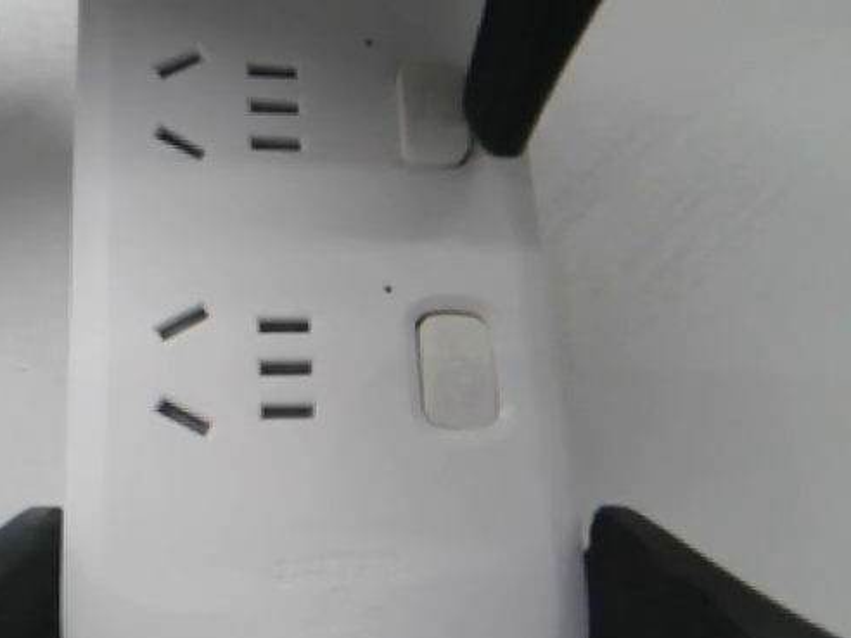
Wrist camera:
Measured from the fingertips in the gripper frame, the power strip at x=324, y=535 lies 2 millimetres left, 12 millimetres up and 2 millimetres back.
